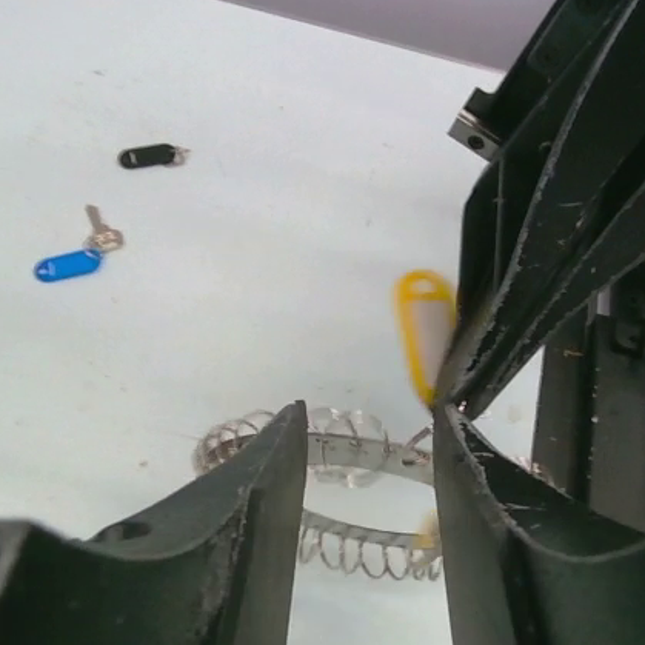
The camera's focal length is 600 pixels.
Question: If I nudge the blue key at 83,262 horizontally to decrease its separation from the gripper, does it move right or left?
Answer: right

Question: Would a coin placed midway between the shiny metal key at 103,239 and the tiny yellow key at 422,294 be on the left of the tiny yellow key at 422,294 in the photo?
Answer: yes

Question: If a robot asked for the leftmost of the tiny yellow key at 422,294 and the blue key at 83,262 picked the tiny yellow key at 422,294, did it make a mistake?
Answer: yes

